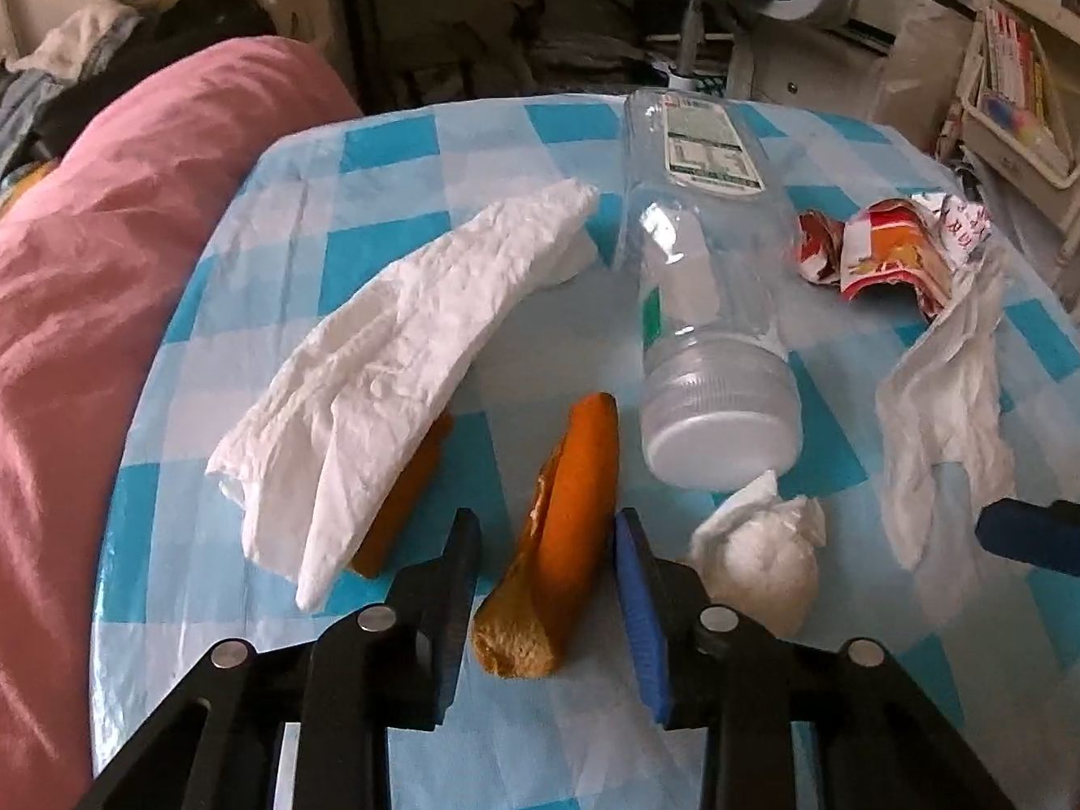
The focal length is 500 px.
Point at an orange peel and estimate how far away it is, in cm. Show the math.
Pixel: (570, 529)
Edges: (524, 524), (605, 556)
Apparent size = sqrt((605 - 524)^2 + (556 - 524)^2) = 87 px
Physical size ≈ 2.1 cm
Distance from the camera = focal length * physical size / apparent size = 500 * 2.1 / 87 = 12.1 cm
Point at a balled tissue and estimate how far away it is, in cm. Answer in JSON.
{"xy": [761, 561], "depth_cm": 10.6}
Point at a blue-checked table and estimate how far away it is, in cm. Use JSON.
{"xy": [513, 805], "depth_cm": 8.5}
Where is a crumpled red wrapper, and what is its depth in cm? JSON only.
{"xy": [895, 244], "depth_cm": 16.7}
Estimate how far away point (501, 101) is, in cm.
28.6
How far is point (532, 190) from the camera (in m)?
0.220
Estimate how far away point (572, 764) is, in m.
0.092
